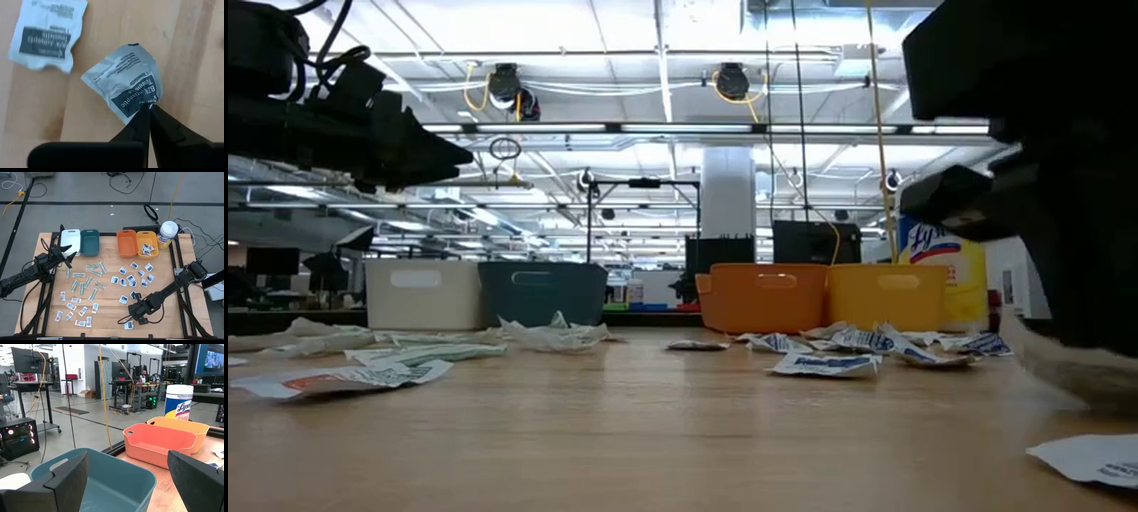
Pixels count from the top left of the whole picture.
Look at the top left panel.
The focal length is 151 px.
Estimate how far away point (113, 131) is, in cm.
11.3
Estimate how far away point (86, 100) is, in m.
0.113
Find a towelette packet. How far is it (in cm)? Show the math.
Location: (123, 84)
Opposite edges: (104, 99), (155, 61)
Size in pixels = sqrt((155 - 104)^2 + (99 - 61)^2) = 64 px
True size: about 4.5 cm
Distance = focal length * true size / size in pixels = 151 * 4.5 / 64 = 10.6 cm
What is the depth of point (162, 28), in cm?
10.8
